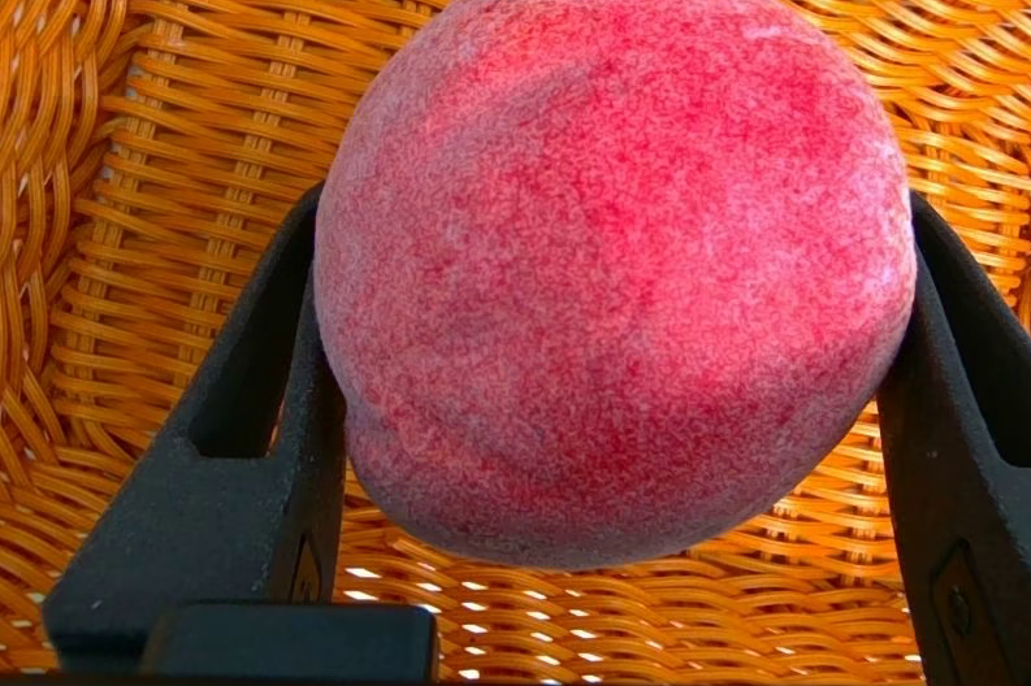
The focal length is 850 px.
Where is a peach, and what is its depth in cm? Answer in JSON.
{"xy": [615, 259], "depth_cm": 7.9}
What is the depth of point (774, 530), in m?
0.207
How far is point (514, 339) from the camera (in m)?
0.081
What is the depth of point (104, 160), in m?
0.180
